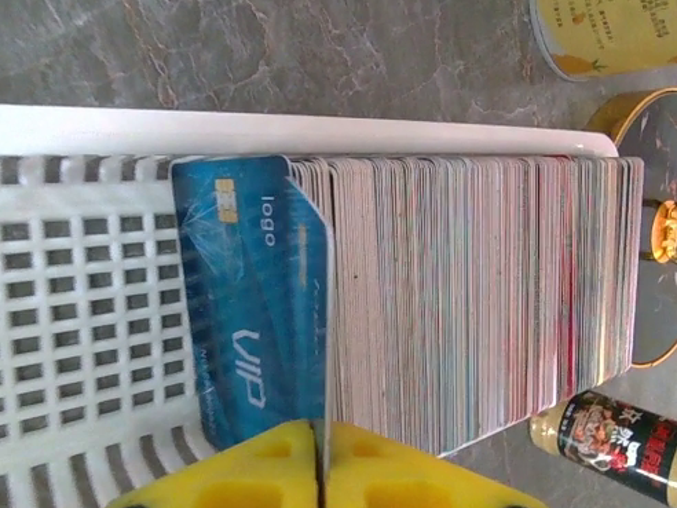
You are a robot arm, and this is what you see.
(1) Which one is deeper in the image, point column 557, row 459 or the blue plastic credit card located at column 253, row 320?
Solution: Point column 557, row 459 is deeper.
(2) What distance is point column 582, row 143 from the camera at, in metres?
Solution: Its depth is about 0.202 metres.
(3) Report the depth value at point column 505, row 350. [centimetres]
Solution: Maybe 16.5 centimetres.
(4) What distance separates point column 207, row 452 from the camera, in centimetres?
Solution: 16.3 centimetres or so.
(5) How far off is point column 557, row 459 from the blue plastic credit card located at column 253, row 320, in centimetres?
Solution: That's roughly 24.6 centimetres.
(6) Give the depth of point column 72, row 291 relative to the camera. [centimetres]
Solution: The camera is 14.2 centimetres from point column 72, row 291.
